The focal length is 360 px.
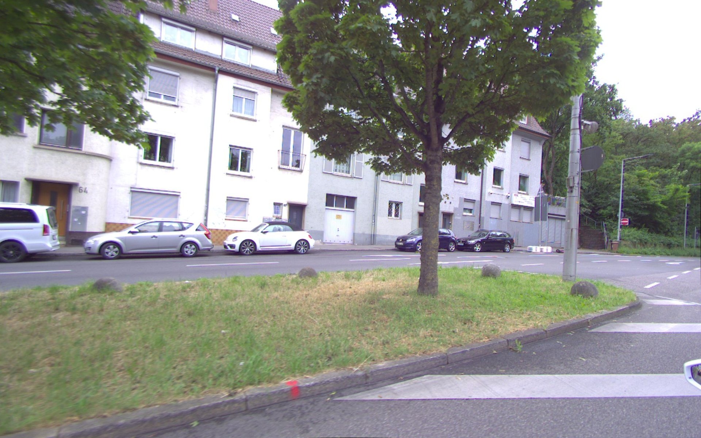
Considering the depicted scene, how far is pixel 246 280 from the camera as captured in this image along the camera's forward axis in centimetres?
770

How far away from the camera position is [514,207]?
31696mm

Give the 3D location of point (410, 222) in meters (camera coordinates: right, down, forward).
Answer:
(4.12, 0.05, 25.75)

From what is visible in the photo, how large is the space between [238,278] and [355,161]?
16.4 m

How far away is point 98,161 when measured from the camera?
16.0 meters

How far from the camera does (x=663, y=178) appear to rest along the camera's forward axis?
4568cm

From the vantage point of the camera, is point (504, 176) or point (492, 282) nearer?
point (492, 282)

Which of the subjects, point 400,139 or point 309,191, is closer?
point 400,139

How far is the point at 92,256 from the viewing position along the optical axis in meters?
12.7

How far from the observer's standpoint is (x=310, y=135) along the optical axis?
7.08 m

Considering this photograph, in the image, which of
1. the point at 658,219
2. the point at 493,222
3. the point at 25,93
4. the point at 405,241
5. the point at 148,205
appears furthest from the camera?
the point at 658,219

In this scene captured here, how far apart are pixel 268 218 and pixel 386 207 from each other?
7.96 meters

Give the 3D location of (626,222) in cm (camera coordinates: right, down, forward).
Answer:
(3081, 13, 4049)

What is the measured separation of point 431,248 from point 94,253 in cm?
1325

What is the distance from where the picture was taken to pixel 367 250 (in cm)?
1838

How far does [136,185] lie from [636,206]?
155 feet

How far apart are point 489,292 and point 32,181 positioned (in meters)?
17.9

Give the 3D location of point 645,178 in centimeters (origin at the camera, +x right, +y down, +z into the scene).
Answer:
(3091, -439, 3799)

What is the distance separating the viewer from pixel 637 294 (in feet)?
27.1

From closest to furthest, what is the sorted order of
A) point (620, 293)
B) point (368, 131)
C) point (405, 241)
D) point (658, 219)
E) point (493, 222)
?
point (368, 131)
point (620, 293)
point (405, 241)
point (493, 222)
point (658, 219)

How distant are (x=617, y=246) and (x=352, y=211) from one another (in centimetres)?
2530

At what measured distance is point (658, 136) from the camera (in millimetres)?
52998

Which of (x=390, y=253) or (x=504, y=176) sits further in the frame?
(x=504, y=176)
